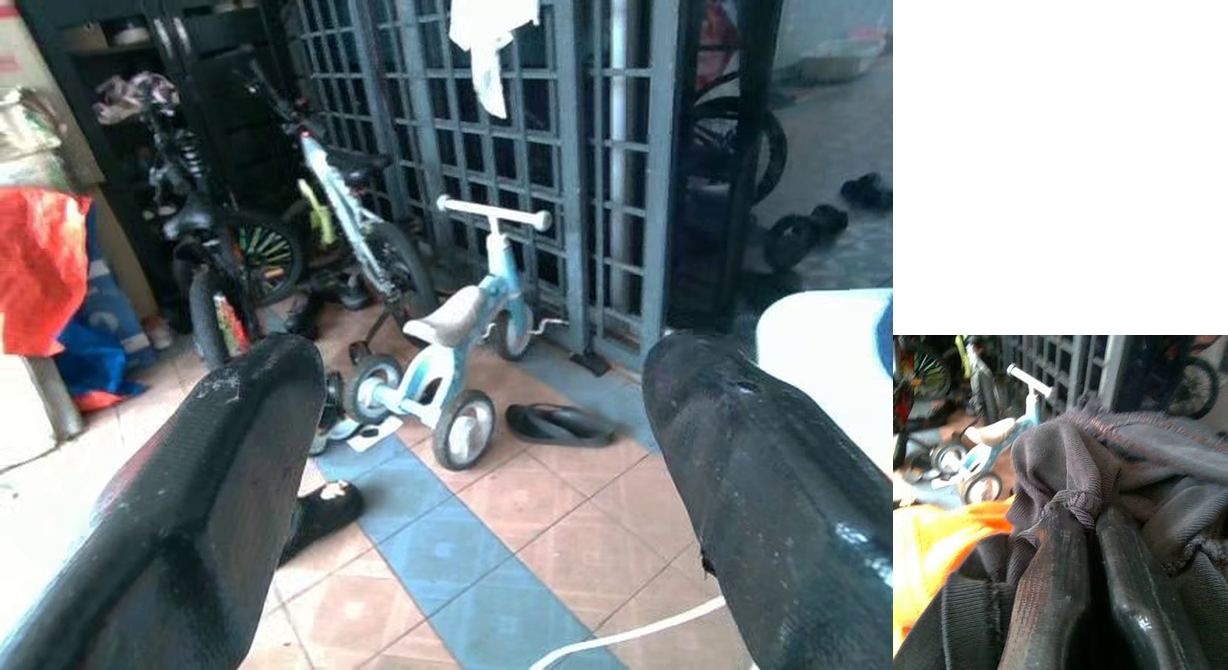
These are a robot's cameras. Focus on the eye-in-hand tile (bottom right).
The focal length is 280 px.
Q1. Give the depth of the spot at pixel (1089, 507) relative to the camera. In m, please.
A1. 0.087 m

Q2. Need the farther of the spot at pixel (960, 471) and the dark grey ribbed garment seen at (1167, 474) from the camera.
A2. the spot at pixel (960, 471)

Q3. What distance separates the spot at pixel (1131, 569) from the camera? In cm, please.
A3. 6.1 cm

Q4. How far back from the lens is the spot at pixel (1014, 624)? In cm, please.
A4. 5.8 cm

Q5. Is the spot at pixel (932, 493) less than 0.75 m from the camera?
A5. no

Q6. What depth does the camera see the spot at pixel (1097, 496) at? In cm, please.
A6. 9.0 cm

